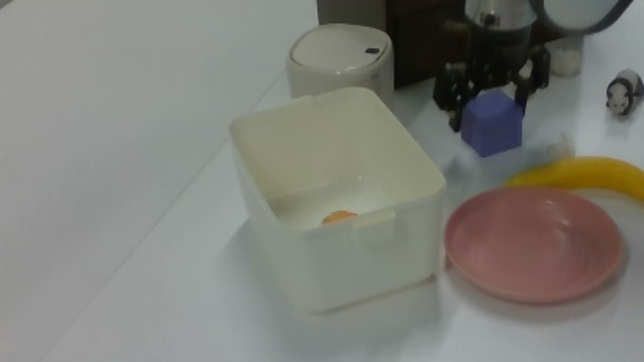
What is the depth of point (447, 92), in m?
1.169
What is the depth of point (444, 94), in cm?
116.9
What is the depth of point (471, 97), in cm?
118.1
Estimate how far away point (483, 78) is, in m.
1.165
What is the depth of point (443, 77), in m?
1.167
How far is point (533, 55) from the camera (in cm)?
118.5
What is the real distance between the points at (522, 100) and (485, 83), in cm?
8.0
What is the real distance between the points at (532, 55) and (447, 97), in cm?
11.9
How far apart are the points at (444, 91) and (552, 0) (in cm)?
23.9
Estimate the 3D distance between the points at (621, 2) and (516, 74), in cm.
24.4
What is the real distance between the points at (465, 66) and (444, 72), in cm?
2.6
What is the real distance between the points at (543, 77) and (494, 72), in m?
0.073
